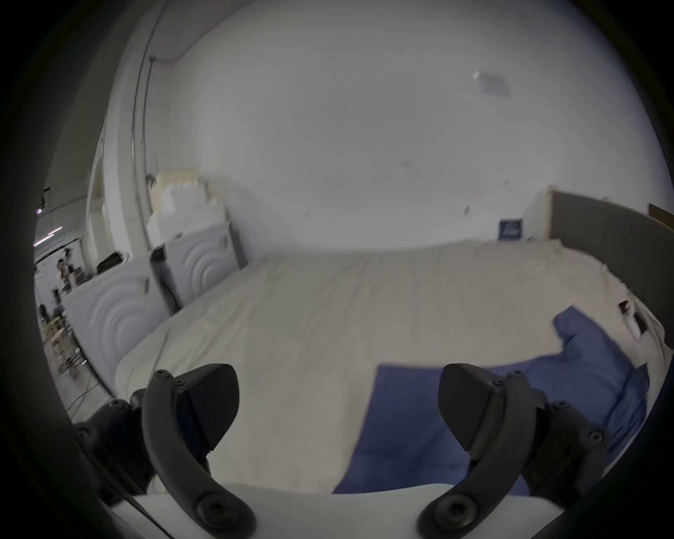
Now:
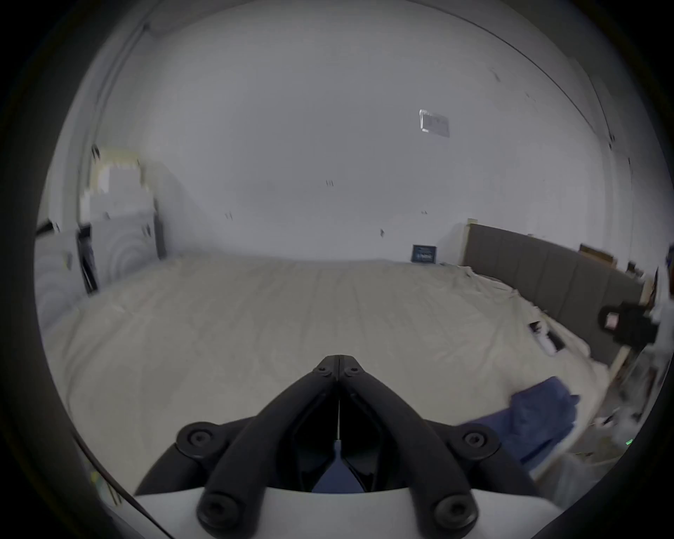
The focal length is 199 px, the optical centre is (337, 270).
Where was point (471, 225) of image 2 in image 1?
[552, 192]
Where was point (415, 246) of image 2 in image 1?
[501, 222]
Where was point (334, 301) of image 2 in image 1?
[435, 294]
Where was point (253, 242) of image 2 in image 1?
[336, 238]
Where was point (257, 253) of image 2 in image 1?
[341, 248]
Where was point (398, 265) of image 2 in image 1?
[487, 245]
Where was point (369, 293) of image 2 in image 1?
[468, 280]
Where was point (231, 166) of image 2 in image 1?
[298, 167]
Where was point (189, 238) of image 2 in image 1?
[268, 243]
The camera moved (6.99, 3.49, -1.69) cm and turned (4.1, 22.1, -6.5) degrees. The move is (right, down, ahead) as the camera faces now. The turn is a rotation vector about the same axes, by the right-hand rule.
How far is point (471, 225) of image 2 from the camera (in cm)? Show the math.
Match in image 1: (552, 192)
Lens distortion: too large to triangulate
Depth ≈ 108.8 cm
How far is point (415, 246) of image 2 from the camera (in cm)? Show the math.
Match in image 1: (501, 222)
Lens distortion: too large to triangulate
Depth ≈ 122.5 cm
